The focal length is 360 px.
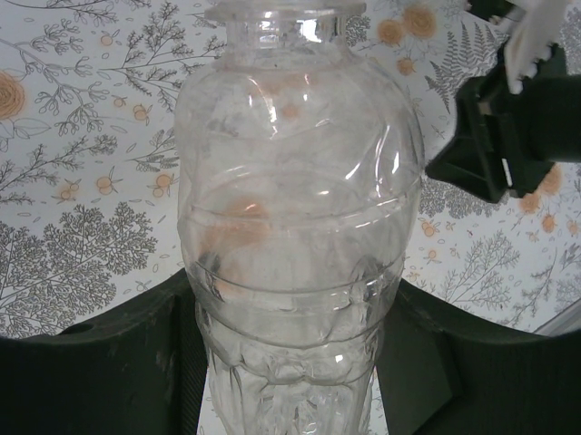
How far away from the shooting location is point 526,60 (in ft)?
0.732

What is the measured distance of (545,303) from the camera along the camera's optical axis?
408mm

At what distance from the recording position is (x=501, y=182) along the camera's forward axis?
0.271 m

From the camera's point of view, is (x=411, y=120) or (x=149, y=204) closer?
(x=149, y=204)

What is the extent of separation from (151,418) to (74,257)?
0.825 feet

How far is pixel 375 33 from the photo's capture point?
37.0 cm

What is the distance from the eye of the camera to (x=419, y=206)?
37.2 centimetres

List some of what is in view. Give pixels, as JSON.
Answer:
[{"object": "plain clear bottle", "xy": [295, 208]}]

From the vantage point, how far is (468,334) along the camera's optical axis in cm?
6.7

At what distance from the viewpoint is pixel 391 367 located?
10.4 centimetres

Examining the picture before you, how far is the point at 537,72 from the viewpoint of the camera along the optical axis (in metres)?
0.229

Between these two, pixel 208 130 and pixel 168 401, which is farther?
pixel 208 130

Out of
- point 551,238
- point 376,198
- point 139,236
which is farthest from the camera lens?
point 551,238

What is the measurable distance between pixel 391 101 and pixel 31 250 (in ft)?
1.181

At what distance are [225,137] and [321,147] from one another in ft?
0.305

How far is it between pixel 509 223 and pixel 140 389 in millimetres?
434

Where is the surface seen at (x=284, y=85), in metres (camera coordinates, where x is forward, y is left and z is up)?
(0.342, 0.002, 0.128)

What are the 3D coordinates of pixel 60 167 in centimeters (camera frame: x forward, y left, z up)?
(28.9, 18.6, 4.2)
